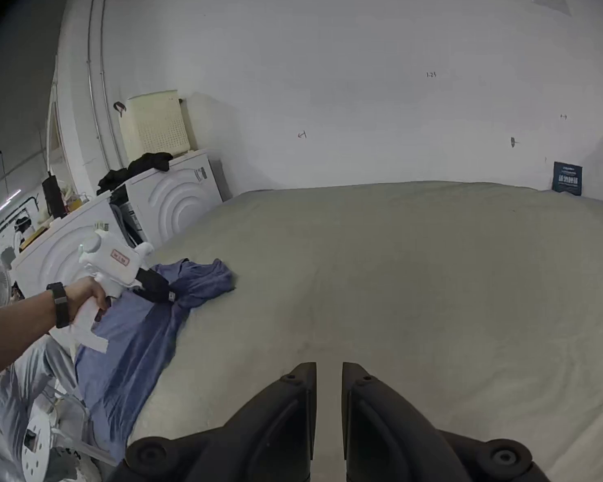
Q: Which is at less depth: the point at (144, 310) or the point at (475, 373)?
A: point at (475, 373)
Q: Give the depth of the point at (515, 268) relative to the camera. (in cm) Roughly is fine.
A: 29
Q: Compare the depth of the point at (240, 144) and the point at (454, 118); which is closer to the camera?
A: point at (454, 118)
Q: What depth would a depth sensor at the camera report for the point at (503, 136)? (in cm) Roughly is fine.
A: 64
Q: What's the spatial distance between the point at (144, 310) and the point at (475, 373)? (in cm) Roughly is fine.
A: 65
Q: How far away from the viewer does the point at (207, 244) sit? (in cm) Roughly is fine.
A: 73
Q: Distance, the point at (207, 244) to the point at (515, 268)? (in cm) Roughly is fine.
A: 81
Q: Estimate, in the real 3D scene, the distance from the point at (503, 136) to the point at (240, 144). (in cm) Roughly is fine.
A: 134
